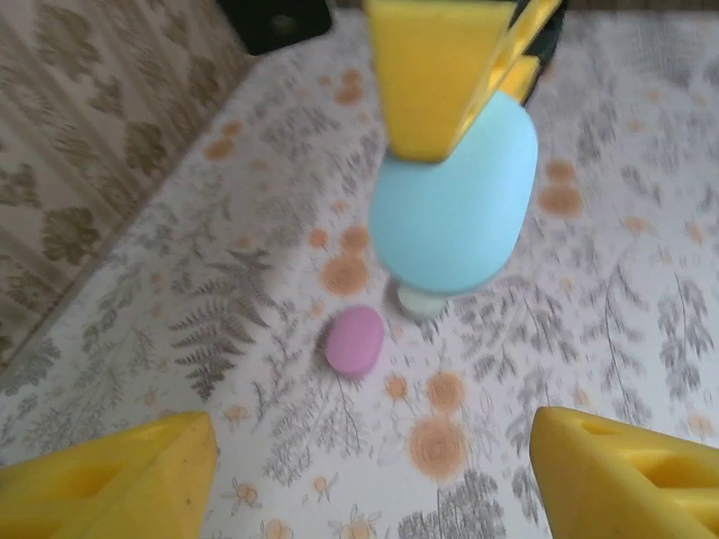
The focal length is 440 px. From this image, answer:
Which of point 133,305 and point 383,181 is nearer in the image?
point 383,181

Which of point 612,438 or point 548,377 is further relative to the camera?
point 548,377

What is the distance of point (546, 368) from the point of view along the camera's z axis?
0.335m

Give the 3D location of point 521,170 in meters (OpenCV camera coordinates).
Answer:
(0.040, -0.026, 0.111)

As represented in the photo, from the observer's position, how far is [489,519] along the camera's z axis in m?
0.286

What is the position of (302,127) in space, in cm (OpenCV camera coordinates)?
(-7.7, -18.1, 55.2)

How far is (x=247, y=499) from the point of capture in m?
0.316

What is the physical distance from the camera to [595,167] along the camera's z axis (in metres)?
0.437

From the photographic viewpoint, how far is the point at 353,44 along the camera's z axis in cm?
64.4

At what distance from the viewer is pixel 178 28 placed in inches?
21.91

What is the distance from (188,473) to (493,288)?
0.334m

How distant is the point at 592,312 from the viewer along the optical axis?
353 millimetres

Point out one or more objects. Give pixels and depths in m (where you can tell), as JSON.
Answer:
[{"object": "pink oval case", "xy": [356, 340], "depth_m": 0.346}, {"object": "mint oval case", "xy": [421, 301]}]

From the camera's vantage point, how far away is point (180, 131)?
23.39 inches

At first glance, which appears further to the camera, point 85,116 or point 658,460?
point 85,116

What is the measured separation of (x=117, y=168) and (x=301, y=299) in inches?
11.75

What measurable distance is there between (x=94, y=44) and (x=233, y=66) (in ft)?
0.756

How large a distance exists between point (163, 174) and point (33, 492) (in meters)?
0.568
